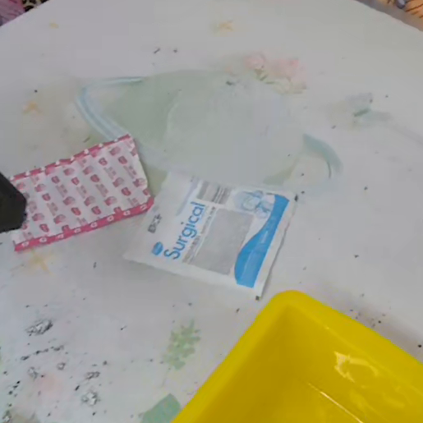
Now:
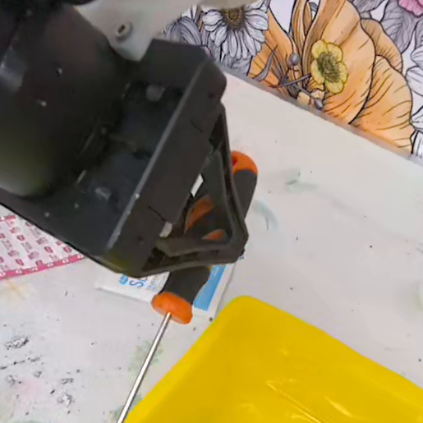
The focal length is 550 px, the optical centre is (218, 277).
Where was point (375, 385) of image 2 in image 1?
out of view
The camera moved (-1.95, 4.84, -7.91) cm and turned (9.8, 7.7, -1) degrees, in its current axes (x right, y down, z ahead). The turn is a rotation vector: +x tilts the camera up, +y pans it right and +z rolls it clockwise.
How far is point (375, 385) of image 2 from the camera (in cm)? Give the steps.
Match in image 1: out of view, so can't triangulate
Estimated depth ~ 33.7 cm
